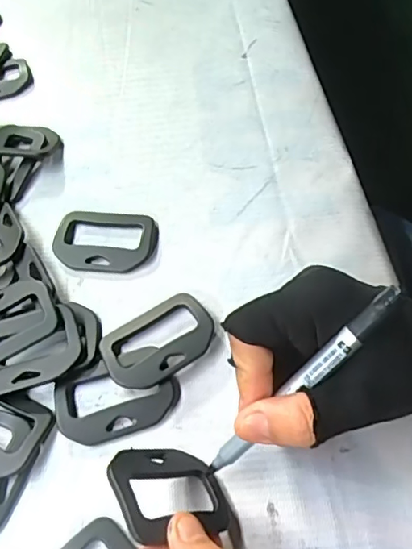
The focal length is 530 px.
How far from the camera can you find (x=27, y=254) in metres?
0.316

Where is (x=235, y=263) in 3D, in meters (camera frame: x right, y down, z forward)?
(0.017, -0.007, 0.322)

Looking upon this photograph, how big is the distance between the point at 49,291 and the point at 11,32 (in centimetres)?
26.8

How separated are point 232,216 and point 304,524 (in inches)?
6.94

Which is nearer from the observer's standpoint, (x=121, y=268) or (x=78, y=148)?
(x=121, y=268)

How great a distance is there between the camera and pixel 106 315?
309 mm

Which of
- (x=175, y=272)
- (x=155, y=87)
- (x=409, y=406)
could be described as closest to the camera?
(x=409, y=406)

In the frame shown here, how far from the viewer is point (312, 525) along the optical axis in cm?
25.3

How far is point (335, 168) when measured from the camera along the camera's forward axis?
0.355 m

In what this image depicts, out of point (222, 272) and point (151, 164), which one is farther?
point (151, 164)

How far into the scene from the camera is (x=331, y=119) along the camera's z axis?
37.5 centimetres

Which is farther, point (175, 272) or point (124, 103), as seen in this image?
point (124, 103)

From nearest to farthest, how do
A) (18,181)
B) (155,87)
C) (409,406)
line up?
(409,406) → (18,181) → (155,87)

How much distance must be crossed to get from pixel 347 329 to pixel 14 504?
0.178 m

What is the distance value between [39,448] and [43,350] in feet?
0.168

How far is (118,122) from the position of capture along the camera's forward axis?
1.263ft

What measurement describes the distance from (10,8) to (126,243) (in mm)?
280

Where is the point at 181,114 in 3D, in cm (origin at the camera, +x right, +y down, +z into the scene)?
(-1.8, -11.7, 38.3)

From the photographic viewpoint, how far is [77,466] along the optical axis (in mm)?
268

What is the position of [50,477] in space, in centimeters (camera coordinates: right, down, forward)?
(-7.6, 9.9, 26.7)

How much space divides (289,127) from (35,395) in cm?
24.1

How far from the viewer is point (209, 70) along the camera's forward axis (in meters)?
0.404

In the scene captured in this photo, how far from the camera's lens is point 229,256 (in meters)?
0.324
